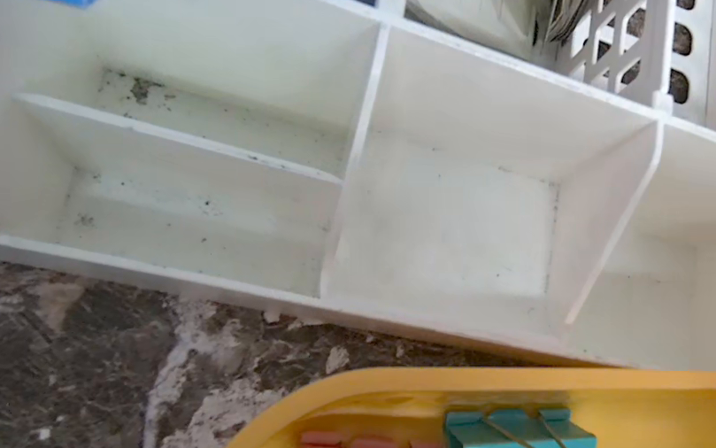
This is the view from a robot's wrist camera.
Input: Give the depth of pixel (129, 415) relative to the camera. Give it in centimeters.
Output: 20.9
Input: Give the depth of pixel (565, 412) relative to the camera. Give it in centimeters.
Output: 21.1
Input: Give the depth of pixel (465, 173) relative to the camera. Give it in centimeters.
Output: 21.1
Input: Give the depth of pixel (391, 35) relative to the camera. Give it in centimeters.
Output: 15.2
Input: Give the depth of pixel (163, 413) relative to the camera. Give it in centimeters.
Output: 21.0
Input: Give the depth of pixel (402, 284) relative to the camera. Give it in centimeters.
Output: 20.0
